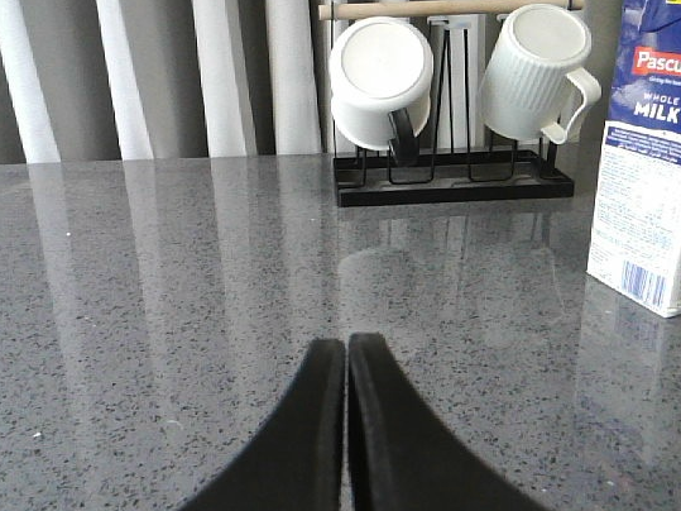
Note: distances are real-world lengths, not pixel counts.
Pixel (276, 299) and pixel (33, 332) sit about 149 mm from each other.
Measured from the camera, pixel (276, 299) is 416 mm away.
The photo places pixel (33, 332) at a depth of 395 mm.
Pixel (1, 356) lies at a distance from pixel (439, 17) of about 459 mm.
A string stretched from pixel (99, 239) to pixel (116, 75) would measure 285 mm.
